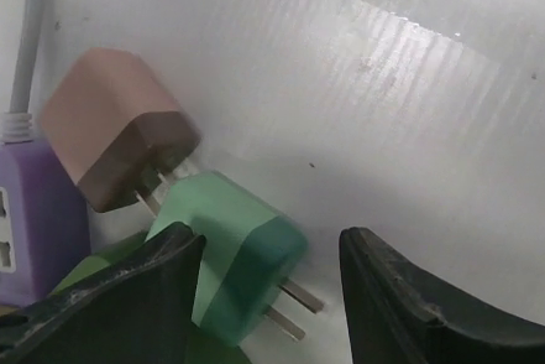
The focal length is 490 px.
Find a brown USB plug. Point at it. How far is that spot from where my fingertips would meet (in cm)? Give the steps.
Where the fingertips would meet: at (267, 233), depth ≈ 14.9 cm
Brown USB plug: at (119, 133), depth ≈ 15.8 cm
Ahead = object depth − fingertip depth = 15.8 − 14.9 = 0.9 cm
Right of the fingertips ≈ -4.9 cm
Down from the fingertips ≈ -3.1 cm
Straight-line distance = √(ahead² + right² + down²) = √(0.9² + (-4.9)² + (-3.1)²) = 5.9 cm
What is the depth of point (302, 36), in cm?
15.8
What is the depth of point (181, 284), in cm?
12.5
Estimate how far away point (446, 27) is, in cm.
14.1
